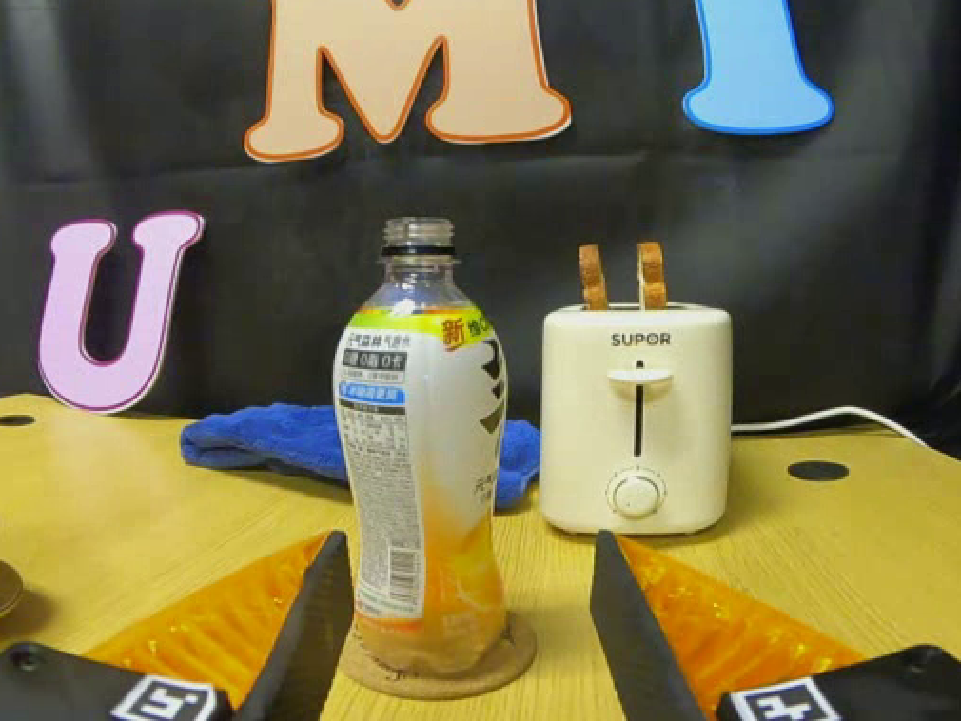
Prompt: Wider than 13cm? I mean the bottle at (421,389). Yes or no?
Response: no

